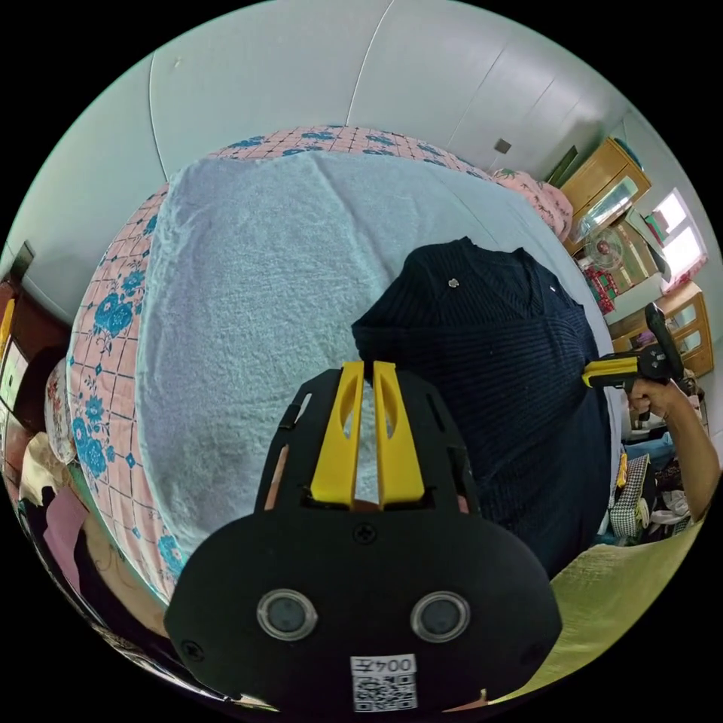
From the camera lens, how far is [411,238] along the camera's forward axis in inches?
10.38

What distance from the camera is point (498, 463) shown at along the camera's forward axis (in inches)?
7.22

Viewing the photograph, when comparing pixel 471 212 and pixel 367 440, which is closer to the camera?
pixel 367 440

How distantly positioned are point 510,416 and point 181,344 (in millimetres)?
340

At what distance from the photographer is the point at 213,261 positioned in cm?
18.4

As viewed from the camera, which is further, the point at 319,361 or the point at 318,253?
the point at 318,253

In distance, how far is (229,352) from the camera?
0.550ft

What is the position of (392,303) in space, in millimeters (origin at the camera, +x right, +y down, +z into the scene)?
(28, -63, 204)

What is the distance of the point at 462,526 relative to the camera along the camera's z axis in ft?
0.149

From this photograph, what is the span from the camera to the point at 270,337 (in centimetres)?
18.2

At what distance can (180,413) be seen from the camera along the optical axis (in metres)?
0.134

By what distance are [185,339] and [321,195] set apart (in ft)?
0.880

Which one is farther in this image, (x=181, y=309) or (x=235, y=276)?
(x=235, y=276)

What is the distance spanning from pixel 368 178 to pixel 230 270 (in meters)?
0.298

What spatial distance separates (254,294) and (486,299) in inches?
11.23

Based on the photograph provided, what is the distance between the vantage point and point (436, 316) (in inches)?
8.49

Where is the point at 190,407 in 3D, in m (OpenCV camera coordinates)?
(-0.145, 0.033, 0.140)

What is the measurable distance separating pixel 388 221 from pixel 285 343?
0.760 feet

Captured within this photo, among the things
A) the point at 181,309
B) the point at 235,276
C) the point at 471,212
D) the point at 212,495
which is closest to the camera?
the point at 212,495

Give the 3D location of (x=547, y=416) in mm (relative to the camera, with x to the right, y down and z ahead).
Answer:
(242, 66, 214)

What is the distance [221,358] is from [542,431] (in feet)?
1.209

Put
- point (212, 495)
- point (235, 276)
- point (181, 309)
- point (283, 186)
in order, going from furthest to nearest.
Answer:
point (283, 186)
point (235, 276)
point (181, 309)
point (212, 495)

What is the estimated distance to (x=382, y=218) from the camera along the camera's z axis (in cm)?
26.3
